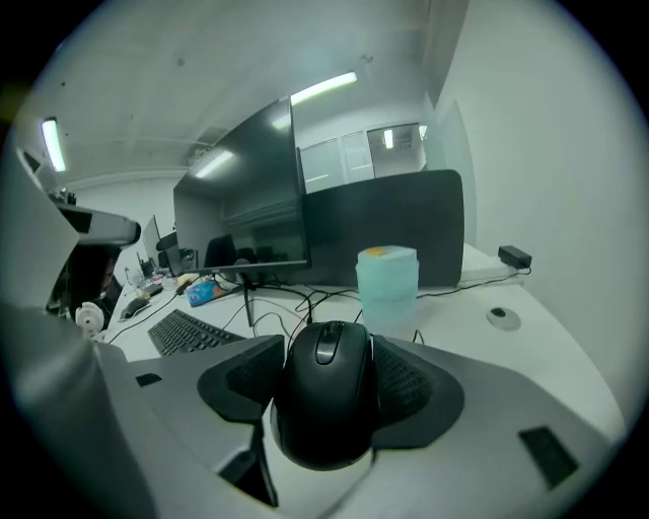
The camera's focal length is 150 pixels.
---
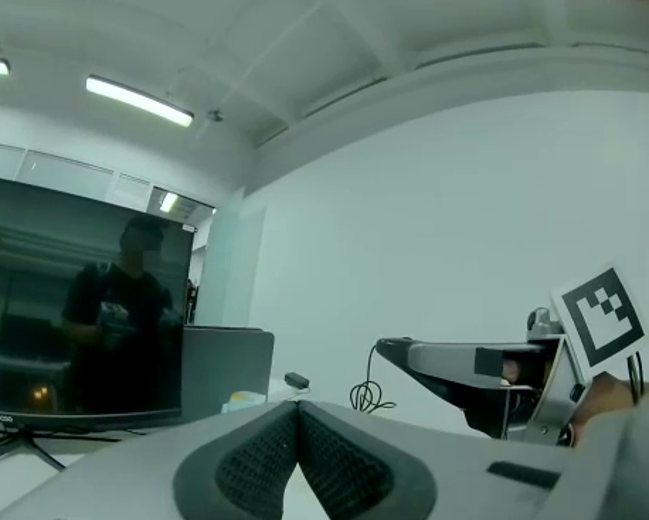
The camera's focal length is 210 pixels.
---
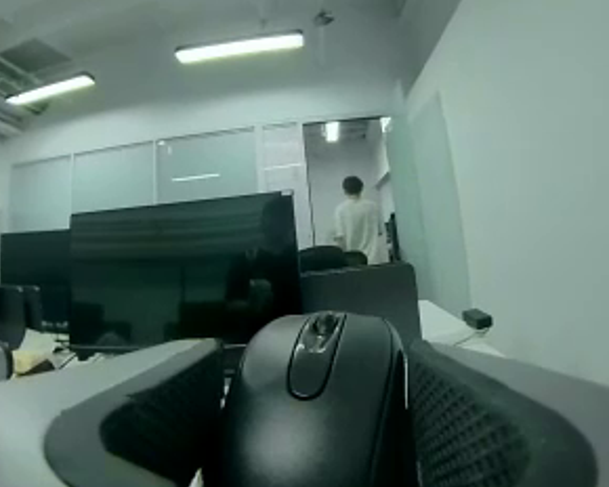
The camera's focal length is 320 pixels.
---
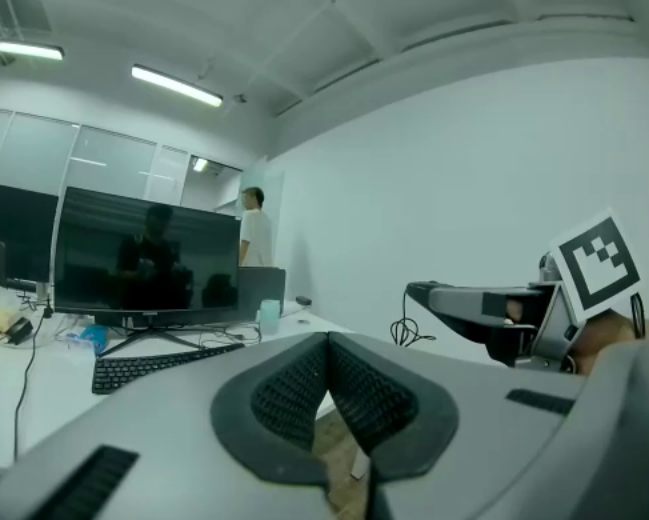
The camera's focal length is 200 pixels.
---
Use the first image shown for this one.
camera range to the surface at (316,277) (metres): 0.435
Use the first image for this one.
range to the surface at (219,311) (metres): 0.425
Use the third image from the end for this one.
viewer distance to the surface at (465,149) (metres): 1.383
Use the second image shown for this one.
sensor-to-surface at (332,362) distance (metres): 1.546
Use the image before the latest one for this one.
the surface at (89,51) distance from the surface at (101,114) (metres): 0.980
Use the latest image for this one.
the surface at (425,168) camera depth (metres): 1.502
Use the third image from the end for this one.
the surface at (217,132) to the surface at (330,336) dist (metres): 3.822
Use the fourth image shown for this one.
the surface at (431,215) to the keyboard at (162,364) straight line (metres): 1.805
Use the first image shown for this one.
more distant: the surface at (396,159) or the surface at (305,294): surface at (396,159)
